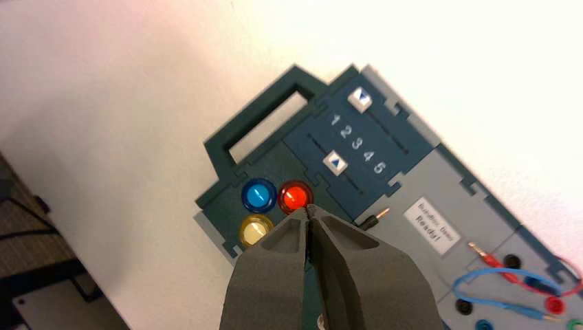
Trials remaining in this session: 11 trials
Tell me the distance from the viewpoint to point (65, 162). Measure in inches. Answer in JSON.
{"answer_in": 15.1}
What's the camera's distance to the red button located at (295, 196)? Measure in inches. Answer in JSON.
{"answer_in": 10.3}
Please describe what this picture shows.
A dark gripper is positioned over a panel with a handle, coloured buttons, sliders, a small display and plugged cables.
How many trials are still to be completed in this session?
11 trials
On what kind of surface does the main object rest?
It rests on a plain, pale surface.
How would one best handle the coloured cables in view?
They should be held by their plugs rather than pulled by the wire.
